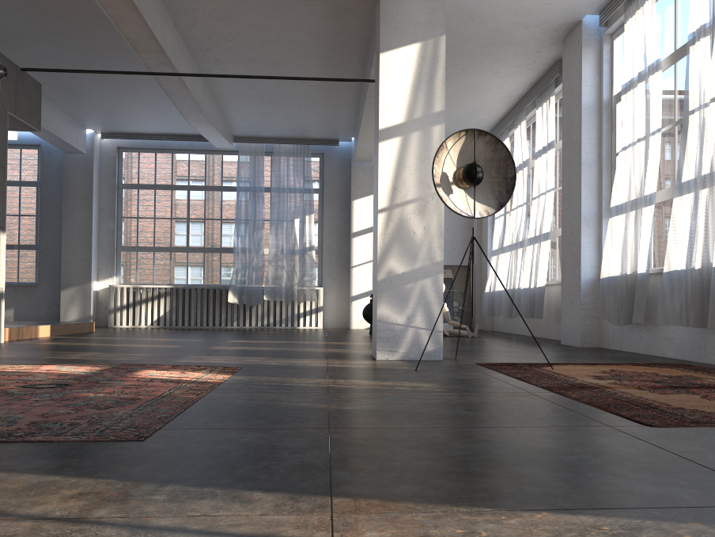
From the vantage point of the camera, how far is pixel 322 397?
11.7 ft

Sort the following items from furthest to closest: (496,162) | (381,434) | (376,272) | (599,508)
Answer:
(376,272) > (496,162) > (381,434) > (599,508)

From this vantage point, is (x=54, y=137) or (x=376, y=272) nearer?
(x=376, y=272)

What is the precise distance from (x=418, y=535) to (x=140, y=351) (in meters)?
6.11

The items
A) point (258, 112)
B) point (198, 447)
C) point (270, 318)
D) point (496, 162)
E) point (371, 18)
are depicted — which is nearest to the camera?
point (198, 447)

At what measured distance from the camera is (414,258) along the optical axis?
20.2 feet

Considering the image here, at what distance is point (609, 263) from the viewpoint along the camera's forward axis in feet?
25.2

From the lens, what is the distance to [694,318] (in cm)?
565

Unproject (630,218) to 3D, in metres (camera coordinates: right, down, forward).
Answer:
(2.86, -0.53, 7.22)

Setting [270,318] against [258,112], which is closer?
[258,112]

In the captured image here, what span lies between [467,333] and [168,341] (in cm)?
456

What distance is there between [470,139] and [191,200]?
10218 mm

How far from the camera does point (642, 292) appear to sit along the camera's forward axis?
6.80m

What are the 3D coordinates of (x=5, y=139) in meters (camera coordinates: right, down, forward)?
(-4.12, -1.51, 8.48)

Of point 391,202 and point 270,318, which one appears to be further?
point 270,318

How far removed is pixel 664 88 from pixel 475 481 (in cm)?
638

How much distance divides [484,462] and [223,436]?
96cm

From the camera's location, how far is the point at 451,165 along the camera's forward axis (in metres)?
5.79

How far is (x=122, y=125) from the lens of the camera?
14076 mm

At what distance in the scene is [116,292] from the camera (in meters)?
14.8

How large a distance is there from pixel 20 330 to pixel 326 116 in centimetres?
647

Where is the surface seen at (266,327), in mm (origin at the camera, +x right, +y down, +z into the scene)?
(-1867, 1221, 14557)

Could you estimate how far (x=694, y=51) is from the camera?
6.24 meters
